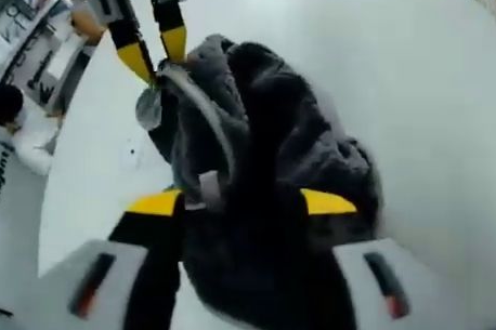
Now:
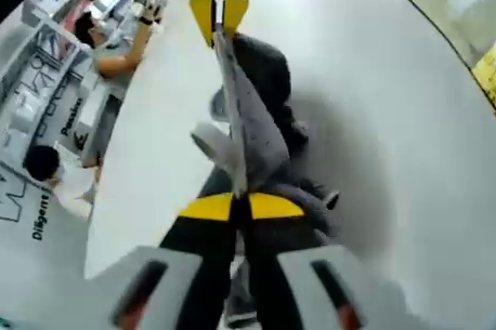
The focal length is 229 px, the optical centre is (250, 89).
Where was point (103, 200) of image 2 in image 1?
[65, 140]
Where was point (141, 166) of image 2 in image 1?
[117, 90]
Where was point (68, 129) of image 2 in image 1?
[35, 82]
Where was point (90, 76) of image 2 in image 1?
[64, 29]
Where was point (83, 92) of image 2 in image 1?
[55, 45]
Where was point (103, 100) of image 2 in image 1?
[73, 54]
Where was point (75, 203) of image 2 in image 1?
[34, 153]
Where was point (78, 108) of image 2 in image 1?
[47, 61]
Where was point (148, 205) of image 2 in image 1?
[123, 127]
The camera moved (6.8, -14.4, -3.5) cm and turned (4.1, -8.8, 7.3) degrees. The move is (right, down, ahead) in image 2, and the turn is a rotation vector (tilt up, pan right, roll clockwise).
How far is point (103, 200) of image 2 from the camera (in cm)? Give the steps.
Match in image 1: (65, 140)
Lens distortion: too large to triangulate
Depth ≈ 67.4 cm
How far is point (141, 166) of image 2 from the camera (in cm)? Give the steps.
Match in image 1: (117, 90)
Lens distortion: too large to triangulate
Depth ≈ 58.3 cm
